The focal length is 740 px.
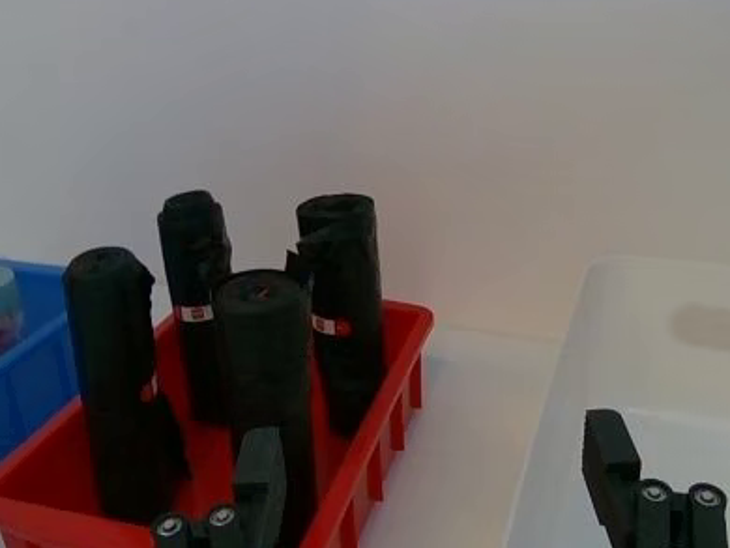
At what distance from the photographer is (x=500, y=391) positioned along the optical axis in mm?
542

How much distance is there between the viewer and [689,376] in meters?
0.480

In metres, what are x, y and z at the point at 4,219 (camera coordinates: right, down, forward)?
(-0.357, -0.055, 0.755)

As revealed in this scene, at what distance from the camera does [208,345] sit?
1.614 feet

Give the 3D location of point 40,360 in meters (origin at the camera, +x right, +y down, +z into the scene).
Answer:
(-0.214, 0.056, 0.510)

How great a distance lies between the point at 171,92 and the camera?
2.036 ft

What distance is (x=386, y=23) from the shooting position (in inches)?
20.82

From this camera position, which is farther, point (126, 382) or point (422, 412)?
point (422, 412)

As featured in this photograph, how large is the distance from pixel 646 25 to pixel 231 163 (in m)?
0.350

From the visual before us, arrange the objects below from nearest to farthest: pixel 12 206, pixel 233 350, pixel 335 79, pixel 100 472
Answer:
pixel 233 350 < pixel 100 472 < pixel 335 79 < pixel 12 206

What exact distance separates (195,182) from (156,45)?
120mm

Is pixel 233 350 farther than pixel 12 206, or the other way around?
pixel 12 206

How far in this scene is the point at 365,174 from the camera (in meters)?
0.591

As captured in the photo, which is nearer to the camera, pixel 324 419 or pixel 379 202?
pixel 324 419

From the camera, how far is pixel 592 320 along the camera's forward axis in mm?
465

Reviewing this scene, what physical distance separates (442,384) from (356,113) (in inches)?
8.57

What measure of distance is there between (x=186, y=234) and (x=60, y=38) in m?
0.295

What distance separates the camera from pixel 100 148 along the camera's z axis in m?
0.673

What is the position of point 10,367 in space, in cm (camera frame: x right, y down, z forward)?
(-22.3, 5.8, 48.6)

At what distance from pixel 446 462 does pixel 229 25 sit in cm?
36.7

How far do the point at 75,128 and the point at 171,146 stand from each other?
3.87 inches

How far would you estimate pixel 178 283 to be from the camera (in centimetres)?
47.1

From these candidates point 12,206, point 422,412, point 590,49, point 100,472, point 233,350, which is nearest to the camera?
point 233,350
